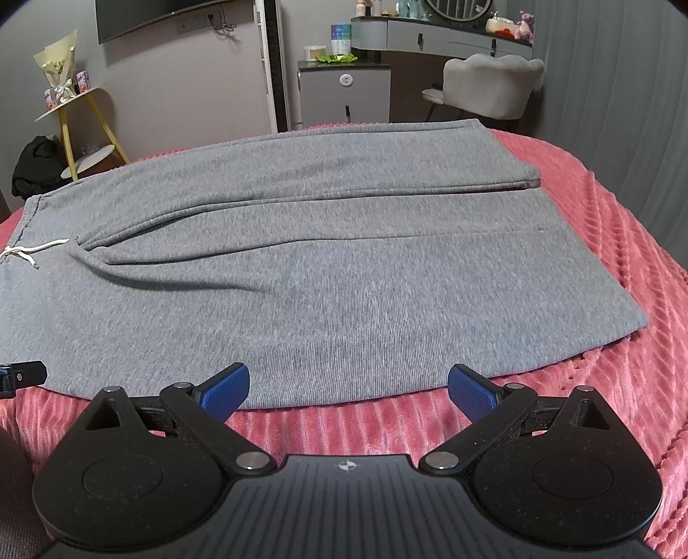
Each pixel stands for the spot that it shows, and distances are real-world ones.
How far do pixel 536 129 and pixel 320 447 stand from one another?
1624 millimetres

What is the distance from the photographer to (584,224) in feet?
1.10

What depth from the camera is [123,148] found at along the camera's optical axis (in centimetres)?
147.3

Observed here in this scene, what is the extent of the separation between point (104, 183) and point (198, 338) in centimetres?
40.6

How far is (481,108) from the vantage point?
1.07 meters

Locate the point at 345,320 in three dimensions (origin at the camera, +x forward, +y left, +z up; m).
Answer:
(0.229, 0.003, -0.018)

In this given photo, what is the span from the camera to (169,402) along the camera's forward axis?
0.08 meters

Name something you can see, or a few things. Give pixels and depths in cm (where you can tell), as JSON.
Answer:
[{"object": "grey cabinet", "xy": [344, 94], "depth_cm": 116.5}, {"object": "blanket", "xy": [636, 387]}, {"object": "leg cuffs", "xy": [589, 267], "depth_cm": 26.5}, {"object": "curtain", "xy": [623, 107]}, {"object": "pale chair", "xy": [490, 86], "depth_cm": 96.6}]

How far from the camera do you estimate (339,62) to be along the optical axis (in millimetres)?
1141

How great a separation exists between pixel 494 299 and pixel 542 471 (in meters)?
0.21

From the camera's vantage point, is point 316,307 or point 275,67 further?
point 275,67

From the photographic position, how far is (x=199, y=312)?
229 millimetres

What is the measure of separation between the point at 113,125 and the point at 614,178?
253.7 cm

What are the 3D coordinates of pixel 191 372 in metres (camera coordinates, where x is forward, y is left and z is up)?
(0.195, 0.108, -0.053)

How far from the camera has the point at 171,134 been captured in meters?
1.52

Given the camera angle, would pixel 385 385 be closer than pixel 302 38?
Yes

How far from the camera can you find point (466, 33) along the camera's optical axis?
97.0 centimetres

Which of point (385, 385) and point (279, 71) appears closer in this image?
point (385, 385)
